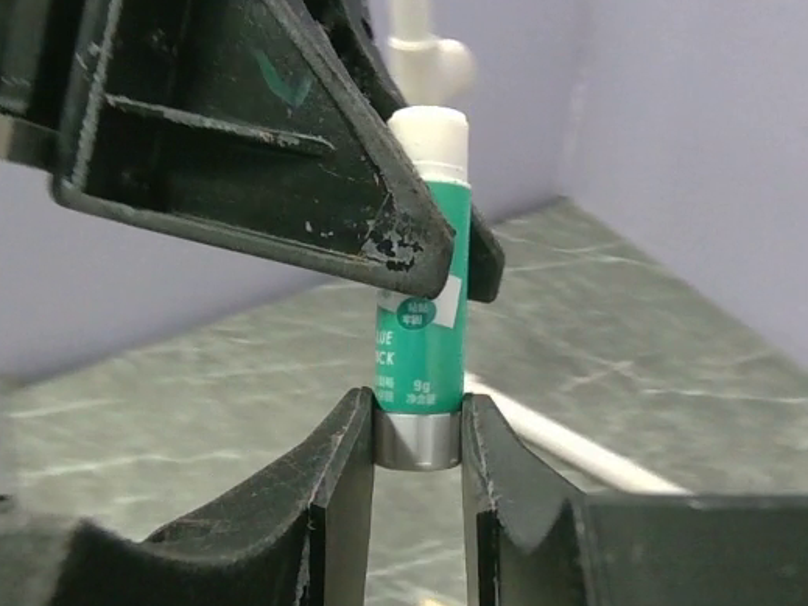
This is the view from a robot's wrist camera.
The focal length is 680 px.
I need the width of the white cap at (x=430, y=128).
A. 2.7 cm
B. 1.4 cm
B. 1.4 cm
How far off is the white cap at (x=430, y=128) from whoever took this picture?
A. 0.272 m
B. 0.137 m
B. 0.137 m
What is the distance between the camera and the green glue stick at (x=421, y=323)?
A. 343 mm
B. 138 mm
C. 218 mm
B. 138 mm
